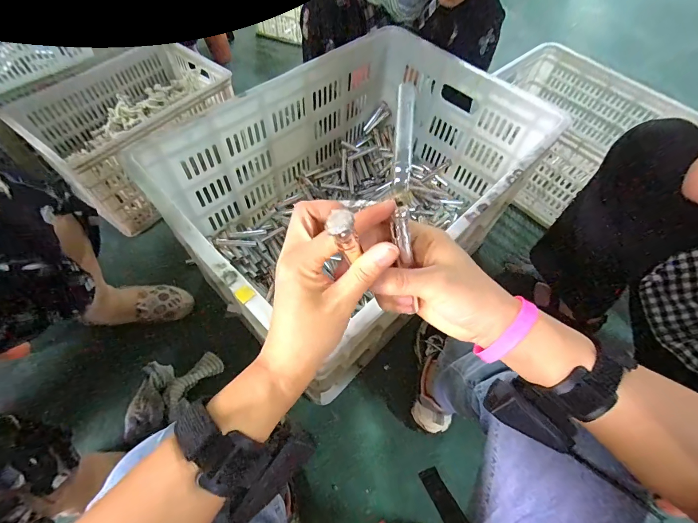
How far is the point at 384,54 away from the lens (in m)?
0.764

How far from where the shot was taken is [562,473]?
28.5 centimetres

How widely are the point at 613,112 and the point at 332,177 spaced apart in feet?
2.745

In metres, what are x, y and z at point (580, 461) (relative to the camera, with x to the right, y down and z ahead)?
(0.197, 0.171, 0.281)

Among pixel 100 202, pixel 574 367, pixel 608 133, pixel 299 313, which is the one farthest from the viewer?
pixel 608 133

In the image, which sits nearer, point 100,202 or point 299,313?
point 299,313

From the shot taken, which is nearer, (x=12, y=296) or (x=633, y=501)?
(x=633, y=501)

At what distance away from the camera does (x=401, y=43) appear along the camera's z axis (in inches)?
29.48

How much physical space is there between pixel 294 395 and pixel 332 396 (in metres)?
0.522

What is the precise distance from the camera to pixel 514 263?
90.5cm

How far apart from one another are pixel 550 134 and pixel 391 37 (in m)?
0.408

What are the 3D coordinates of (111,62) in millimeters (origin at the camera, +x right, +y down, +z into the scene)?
(-638, -536, 886)

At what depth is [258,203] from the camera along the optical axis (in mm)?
816

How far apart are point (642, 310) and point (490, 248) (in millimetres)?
459

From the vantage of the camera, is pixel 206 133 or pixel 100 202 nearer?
pixel 206 133

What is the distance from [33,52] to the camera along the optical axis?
70.4 cm

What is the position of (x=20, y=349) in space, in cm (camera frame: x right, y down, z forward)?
(-74.9, 20.0, 75.0)

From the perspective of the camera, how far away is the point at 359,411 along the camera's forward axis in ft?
2.391

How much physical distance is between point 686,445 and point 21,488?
62.1 cm

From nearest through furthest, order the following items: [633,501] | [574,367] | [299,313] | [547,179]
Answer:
[299,313] < [574,367] < [633,501] < [547,179]

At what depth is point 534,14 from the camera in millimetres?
1682

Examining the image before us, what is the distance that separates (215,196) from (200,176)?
0.069 meters

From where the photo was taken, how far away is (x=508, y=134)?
71.5 centimetres
